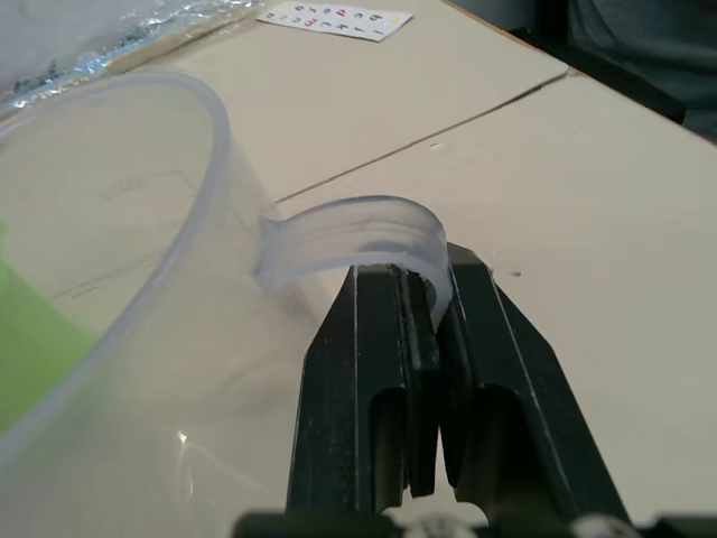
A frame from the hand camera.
the surface at column 463, row 296 z-depth:
6.7 centimeters.
Euclidean distance the surface at column 118, row 44 to the surface at column 429, row 148:
42.7 centimeters.
more remote of the surface at column 525, row 63 and the surface at column 429, row 148:
The surface at column 525, row 63.
deeper of the surface at column 440, row 172 and the surface at column 78, row 71:
The surface at column 78, row 71.
depth of the surface at column 327, row 22:
45.9 centimeters.
sensor-to-surface at column 118, row 44 distance:
49.7 centimeters.
